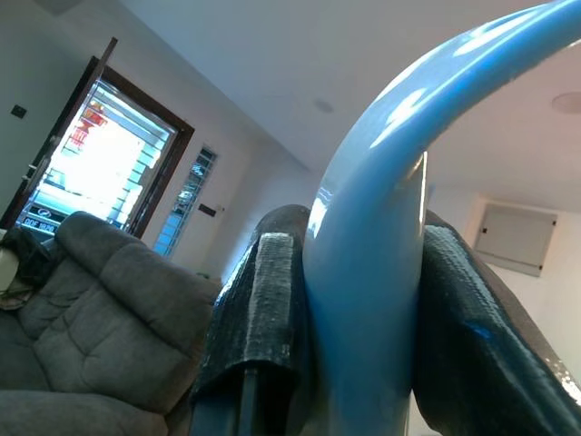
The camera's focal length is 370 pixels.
What is the distance between the camera and the surface at (337, 319)? Round it. Don't use digits.
Six centimetres
Tell me the distance from the viewpoint to the surface at (392, 363). Round it. Don't use digits.
Six centimetres
Which one is farther, camera-wise: the surface at (24, 406) or the surface at (525, 321)?
The surface at (24, 406)
How far is the surface at (344, 282) from me, looking through this camera? Round it. Don't use digits.
Six centimetres
